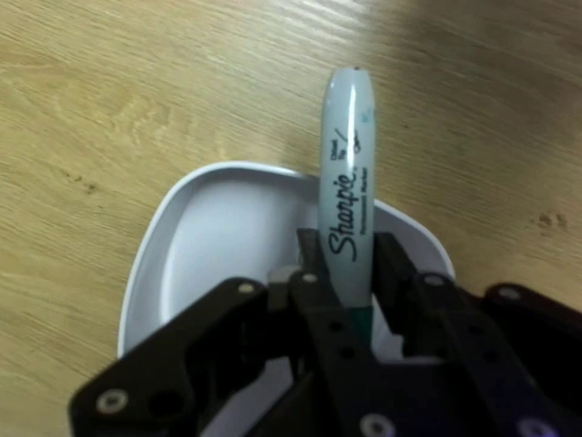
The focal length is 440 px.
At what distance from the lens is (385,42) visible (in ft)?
0.901

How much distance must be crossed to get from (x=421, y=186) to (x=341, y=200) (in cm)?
15.1

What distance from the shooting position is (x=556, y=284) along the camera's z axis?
0.315 metres

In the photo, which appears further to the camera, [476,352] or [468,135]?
[468,135]

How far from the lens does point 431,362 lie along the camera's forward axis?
10.2cm

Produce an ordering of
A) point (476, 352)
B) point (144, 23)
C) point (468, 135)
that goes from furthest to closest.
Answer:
1. point (468, 135)
2. point (144, 23)
3. point (476, 352)

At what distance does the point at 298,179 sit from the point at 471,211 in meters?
0.127

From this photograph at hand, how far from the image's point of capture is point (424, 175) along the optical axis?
0.296 m

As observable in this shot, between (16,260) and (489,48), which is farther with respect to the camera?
(16,260)

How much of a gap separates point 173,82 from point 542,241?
0.262 m

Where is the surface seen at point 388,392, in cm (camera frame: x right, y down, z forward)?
(1.7, 3.0, 7.8)

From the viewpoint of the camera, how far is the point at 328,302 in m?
0.116

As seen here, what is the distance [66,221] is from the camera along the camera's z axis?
0.298 metres

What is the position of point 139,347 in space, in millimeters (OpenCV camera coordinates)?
(-33, 28, 94)

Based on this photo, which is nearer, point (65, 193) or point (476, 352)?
point (476, 352)

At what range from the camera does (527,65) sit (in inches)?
11.06

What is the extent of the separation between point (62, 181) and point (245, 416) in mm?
201

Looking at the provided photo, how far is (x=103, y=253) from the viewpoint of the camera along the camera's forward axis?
0.996 feet

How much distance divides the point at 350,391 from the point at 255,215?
0.716 ft

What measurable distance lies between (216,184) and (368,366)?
19.4 centimetres

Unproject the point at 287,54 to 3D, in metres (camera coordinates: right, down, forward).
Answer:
(-0.002, -0.101, 0.274)

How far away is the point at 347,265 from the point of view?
163 millimetres

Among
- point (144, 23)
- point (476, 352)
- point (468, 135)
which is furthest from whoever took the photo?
point (468, 135)
